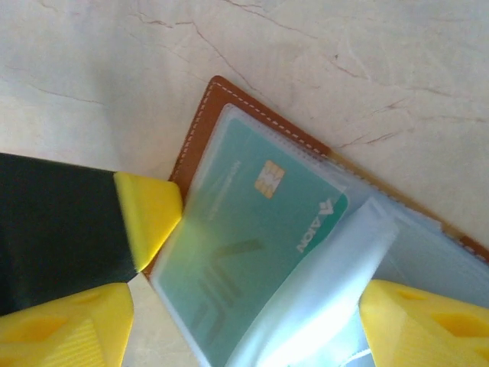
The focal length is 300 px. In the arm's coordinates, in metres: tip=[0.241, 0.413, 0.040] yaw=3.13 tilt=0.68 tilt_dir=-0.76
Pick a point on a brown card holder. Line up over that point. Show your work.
Brown card holder: at (221, 92)
Going straight down, the gripper lands at: (261, 287)
Offset right in the picture ≈ -0.024 m
Offset up in the picture ≈ 0.073 m
Picture right, in the arm's axes = (cos(yaw), sin(yaw)) = (cos(3.13), sin(3.13)) = (-1.000, 0.012)
Picture up, in the arm's axes = (-sin(yaw), cos(yaw)) = (-0.012, -1.000)
Move = offset right × picture right + offset up × picture up = -0.024 × (-1.000, 0.012) + 0.073 × (-0.012, -1.000) = (0.023, -0.073) m
New position = tip + move = (0.241, 0.413) + (0.023, -0.073) = (0.264, 0.340) m
Length of the move = √(0.023² + (-0.073)²) = 0.077 m
Lined up before moving (within 0.02 m)? 0.077 ≥ 0.02, so no
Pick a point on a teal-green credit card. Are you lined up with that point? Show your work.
Teal-green credit card: at (262, 206)
Going straight down, the gripper lands at: (261, 287)
Offset right in the picture ≈ 0.001 m
Offset up in the picture ≈ 0.027 m
Picture right, in the arm's axes = (cos(yaw), sin(yaw)) = (cos(3.13), sin(3.13)) = (-1.000, 0.012)
Picture up, in the arm's axes = (-sin(yaw), cos(yaw)) = (-0.012, -1.000)
Move = offset right × picture right + offset up × picture up = 0.001 × (-1.000, 0.012) + 0.027 × (-0.012, -1.000) = (-0.001, -0.027) m
New position = tip + move = (0.241, 0.413) + (-0.001, -0.027) = (0.240, 0.386) m
Length of the move = √((-0.001)² + (-0.027)²) = 0.027 m
Lined up (within 0.02 m)? 0.027 ≥ 0.02, so no
